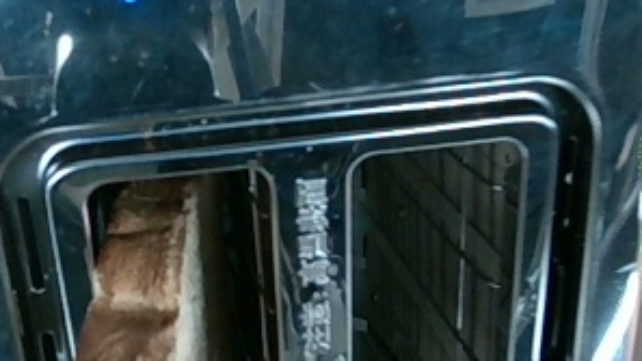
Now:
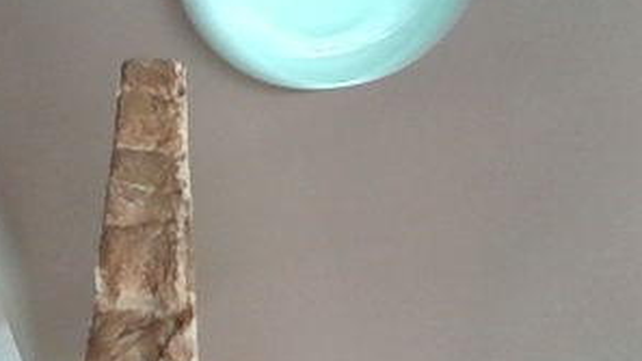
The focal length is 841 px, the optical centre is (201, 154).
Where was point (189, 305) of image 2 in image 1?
moved
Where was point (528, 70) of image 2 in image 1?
out of view
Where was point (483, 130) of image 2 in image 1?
out of view
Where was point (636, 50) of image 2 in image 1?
out of view
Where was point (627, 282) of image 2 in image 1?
out of view
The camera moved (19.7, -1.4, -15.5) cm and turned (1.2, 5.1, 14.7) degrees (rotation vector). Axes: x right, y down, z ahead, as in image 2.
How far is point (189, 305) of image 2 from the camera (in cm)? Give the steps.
Same point in image 1: it moved, so can't triangulate
Estimated depth ≈ 13.8 cm
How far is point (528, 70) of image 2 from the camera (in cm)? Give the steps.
Same point in image 1: out of view, so can't triangulate
Estimated depth ≈ 62.1 cm
